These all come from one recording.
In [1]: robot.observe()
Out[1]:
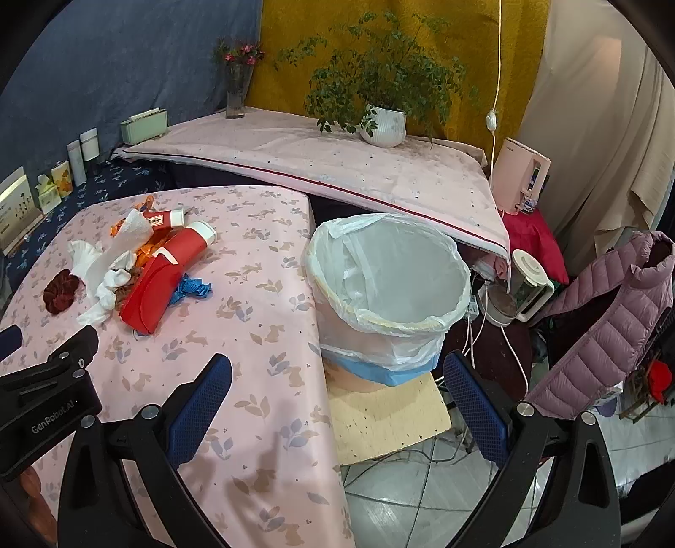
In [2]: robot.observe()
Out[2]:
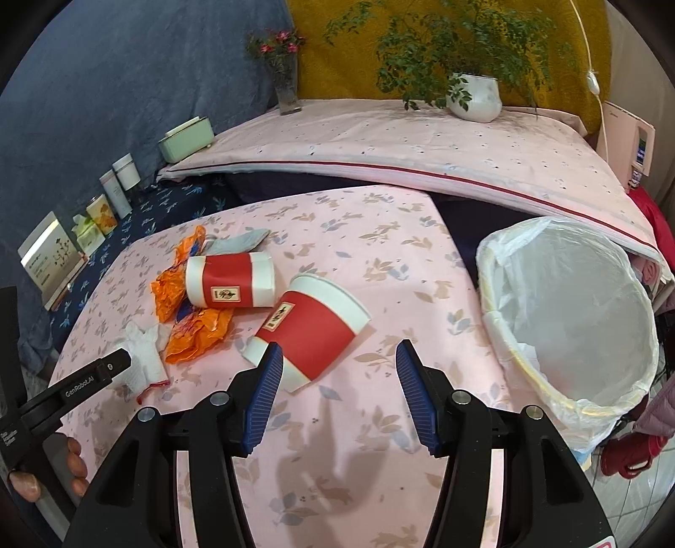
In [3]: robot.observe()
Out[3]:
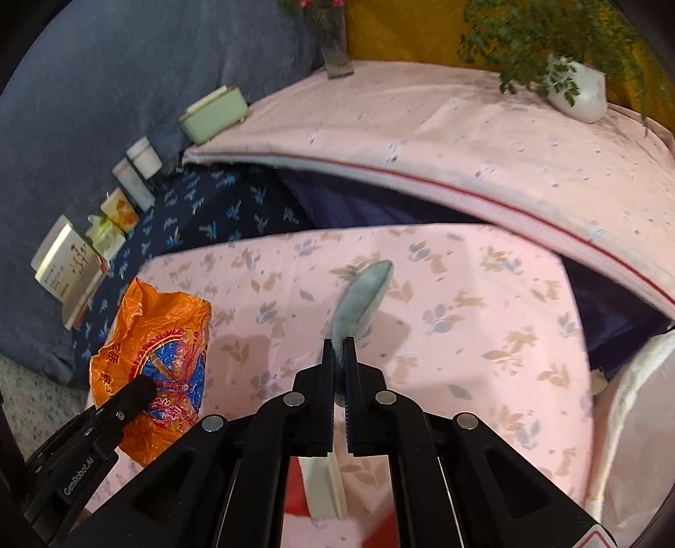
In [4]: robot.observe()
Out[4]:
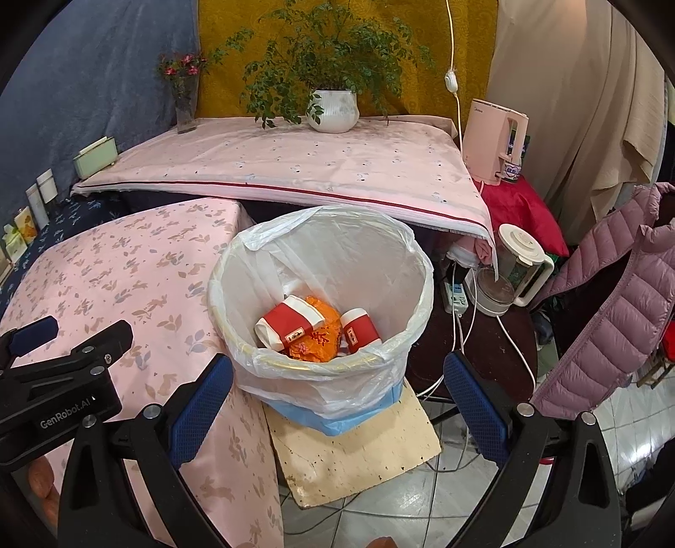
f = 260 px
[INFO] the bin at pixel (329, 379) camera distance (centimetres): 20
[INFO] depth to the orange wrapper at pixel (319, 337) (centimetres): 39
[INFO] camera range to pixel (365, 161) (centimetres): 50
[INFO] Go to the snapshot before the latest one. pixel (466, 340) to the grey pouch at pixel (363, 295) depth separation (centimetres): 5
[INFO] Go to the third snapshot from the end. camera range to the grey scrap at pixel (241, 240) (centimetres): 33
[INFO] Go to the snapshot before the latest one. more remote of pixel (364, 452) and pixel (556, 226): pixel (556, 226)
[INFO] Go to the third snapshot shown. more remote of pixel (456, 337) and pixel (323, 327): pixel (323, 327)
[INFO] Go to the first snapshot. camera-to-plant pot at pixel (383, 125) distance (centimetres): 72
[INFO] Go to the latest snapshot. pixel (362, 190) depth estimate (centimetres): 38
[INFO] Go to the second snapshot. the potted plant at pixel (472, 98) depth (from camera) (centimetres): 48
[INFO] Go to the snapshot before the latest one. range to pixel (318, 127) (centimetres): 39
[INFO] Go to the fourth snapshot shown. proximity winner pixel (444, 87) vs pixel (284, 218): pixel (284, 218)
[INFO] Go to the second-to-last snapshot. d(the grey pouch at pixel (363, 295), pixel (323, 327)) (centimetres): 10
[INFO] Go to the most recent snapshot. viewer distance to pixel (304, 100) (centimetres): 62
